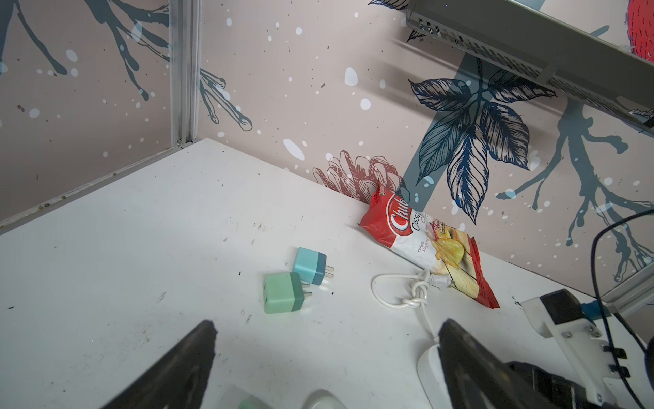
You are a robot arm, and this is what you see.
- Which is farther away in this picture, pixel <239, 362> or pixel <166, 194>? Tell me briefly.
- That would be pixel <166, 194>.
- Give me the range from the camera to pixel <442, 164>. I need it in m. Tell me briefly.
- 0.550 metres, roughly.
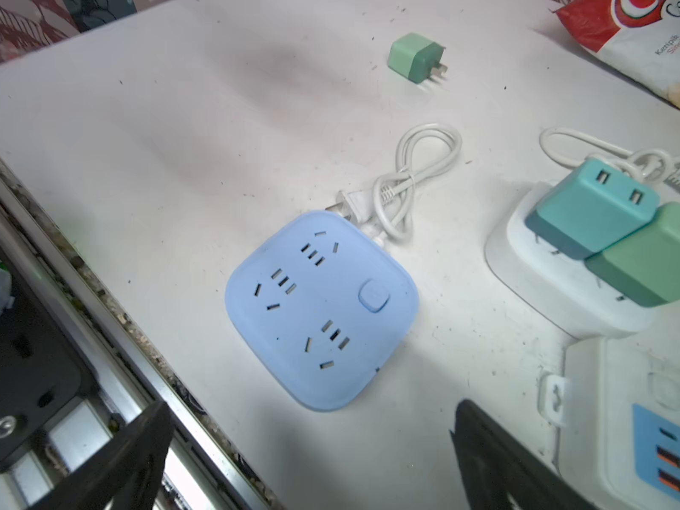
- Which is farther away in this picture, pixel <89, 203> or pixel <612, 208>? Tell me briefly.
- That would be pixel <89, 203>.
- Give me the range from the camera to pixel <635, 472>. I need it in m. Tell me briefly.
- 0.152 metres, roughly.
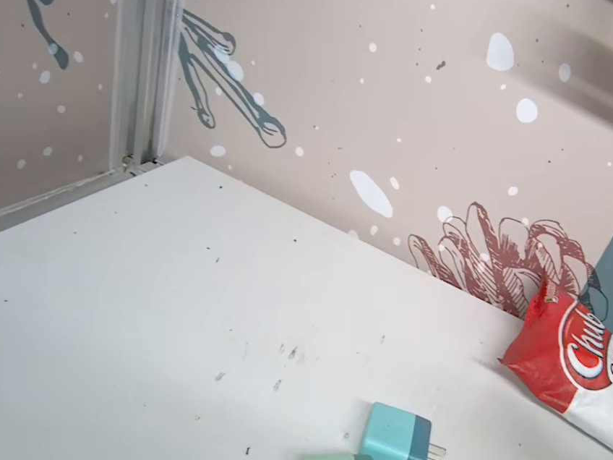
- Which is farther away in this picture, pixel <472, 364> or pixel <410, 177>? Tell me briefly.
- That would be pixel <410, 177>.
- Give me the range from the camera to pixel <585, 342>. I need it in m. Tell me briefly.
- 0.409 metres, roughly.
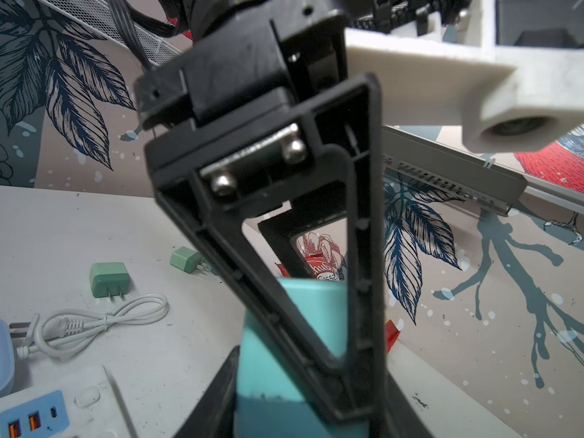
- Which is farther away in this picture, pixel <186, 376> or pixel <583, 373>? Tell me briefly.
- That would be pixel <583, 373>.
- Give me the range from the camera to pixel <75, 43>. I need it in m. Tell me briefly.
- 0.530 metres, roughly.
